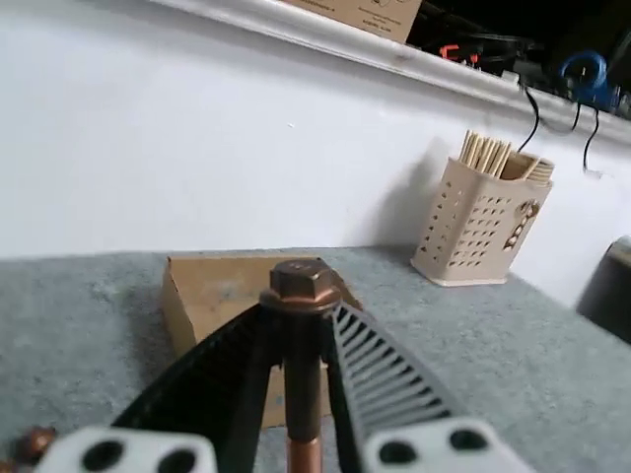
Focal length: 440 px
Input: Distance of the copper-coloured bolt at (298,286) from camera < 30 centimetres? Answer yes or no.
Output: yes
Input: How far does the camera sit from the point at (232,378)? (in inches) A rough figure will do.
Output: 4 inches
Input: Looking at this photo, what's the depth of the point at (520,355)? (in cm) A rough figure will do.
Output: 50 centimetres
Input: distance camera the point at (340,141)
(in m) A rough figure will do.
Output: 0.56 metres
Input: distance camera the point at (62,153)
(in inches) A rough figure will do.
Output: 16 inches
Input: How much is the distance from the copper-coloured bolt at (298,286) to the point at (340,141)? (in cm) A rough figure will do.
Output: 47 centimetres
